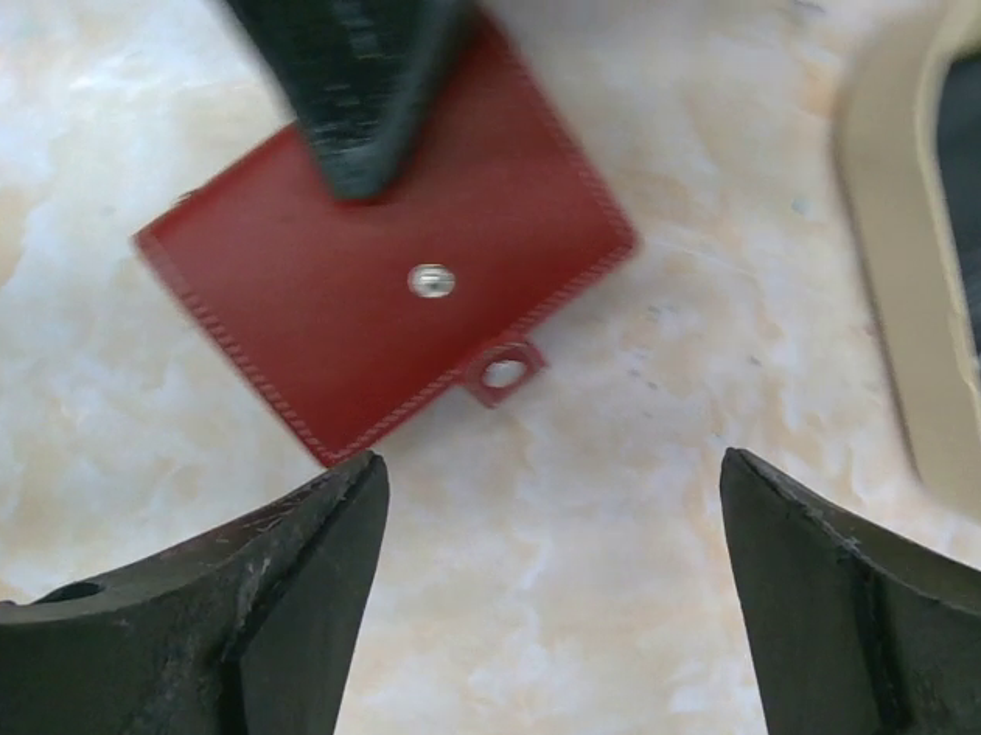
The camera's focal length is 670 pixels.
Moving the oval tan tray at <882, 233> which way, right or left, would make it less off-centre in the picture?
left
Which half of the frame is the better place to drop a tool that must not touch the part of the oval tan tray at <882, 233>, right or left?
left
